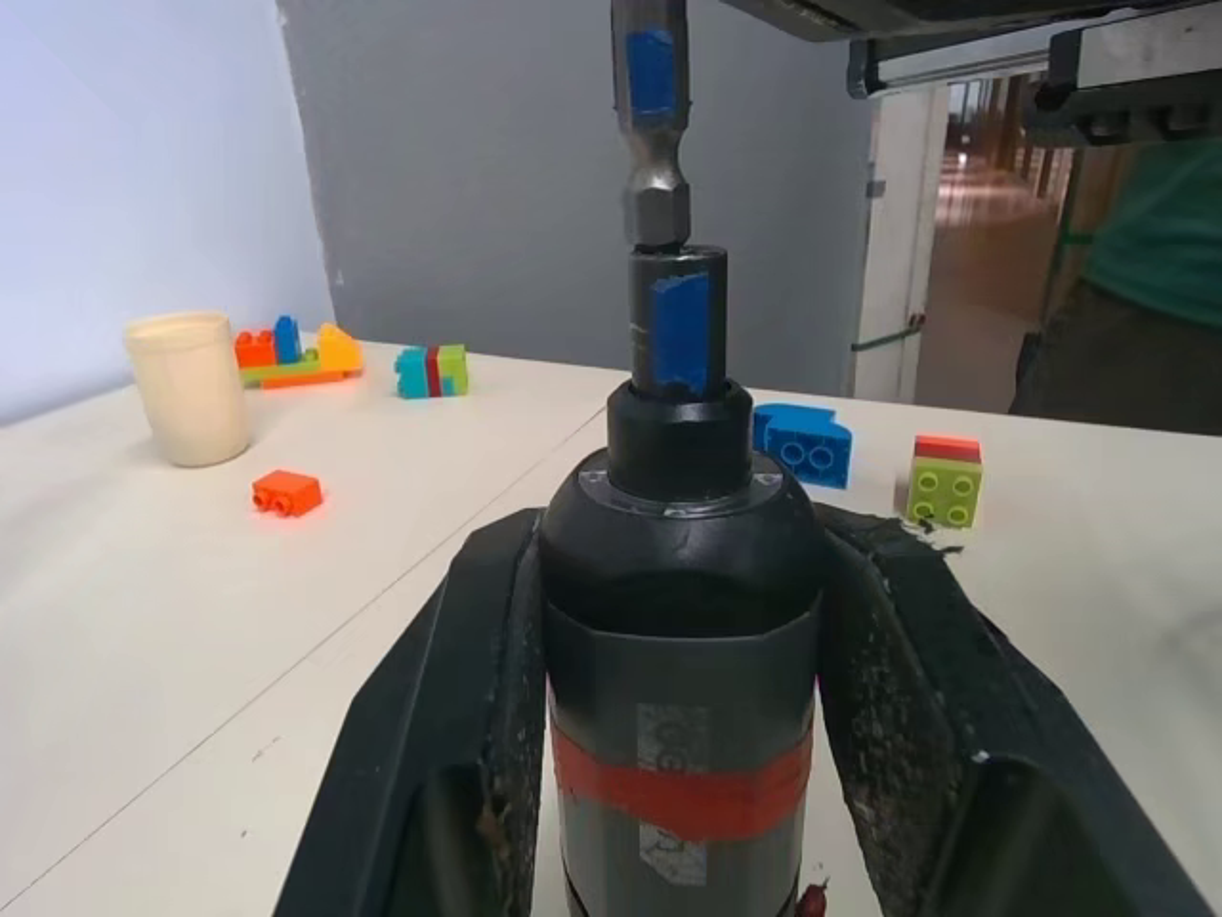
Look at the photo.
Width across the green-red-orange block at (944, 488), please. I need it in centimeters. 3.1 cm
